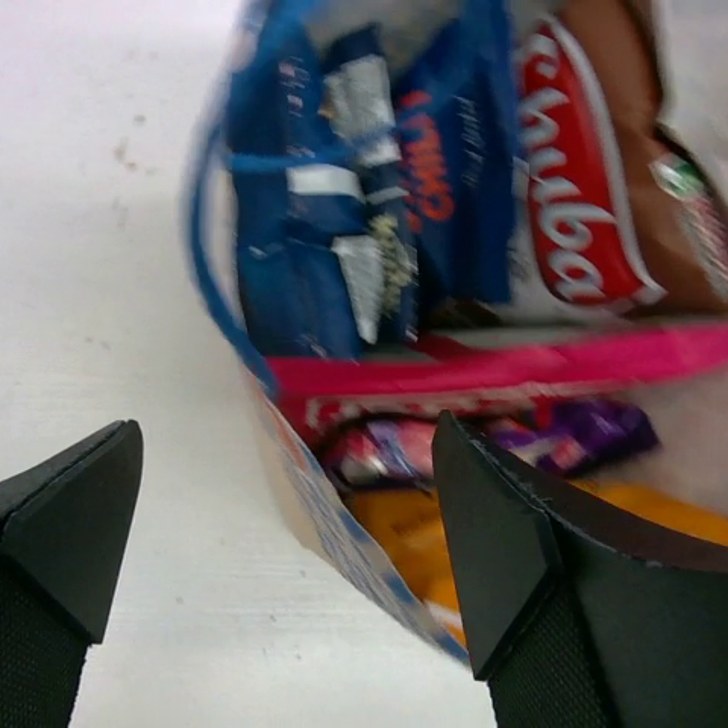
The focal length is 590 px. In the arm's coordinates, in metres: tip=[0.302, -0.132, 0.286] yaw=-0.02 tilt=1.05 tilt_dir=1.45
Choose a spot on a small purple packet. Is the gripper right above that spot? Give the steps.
Small purple packet: pixel (586, 436)
Where the gripper would land: (227, 480)
Error right in the image ≈ 0.152 m
Error up in the image ≈ 0.017 m
Image right, in the arm's axes = (cos(yaw), sin(yaw)) = (cos(-0.02), sin(-0.02)) = (1.000, -0.020)
Image up, in the arm's axes = (-sin(yaw), cos(yaw)) = (0.020, 1.000)
Move = error right · image right + error up · image up = 0.152 · (1.000, -0.020) + 0.017 · (0.020, 1.000) = (0.152, 0.014) m
Target = tip + move = (0.302, -0.132) + (0.152, 0.014) = (0.454, -0.118) m
Distance to move = √(0.152² + 0.014²) = 0.153 m
Lined up (within 0.02 m)? 0.153 ≥ 0.02, so no
